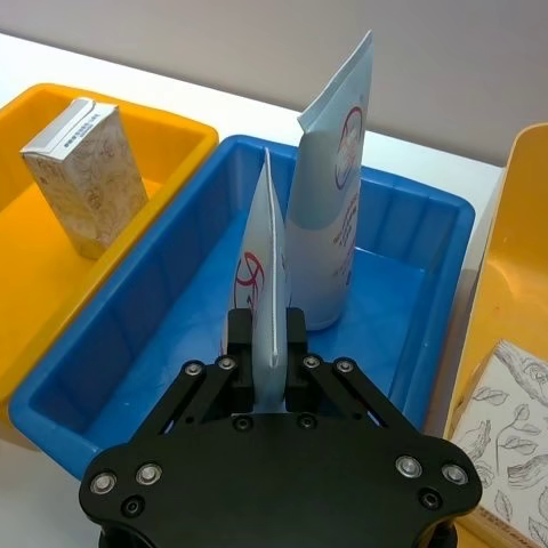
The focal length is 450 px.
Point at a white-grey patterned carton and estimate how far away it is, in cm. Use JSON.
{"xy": [80, 160], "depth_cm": 24.5}
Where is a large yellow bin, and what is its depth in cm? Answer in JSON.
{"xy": [545, 290], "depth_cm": 31.4}
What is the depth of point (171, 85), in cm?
49.6
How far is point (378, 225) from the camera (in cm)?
32.0
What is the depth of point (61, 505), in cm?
24.5
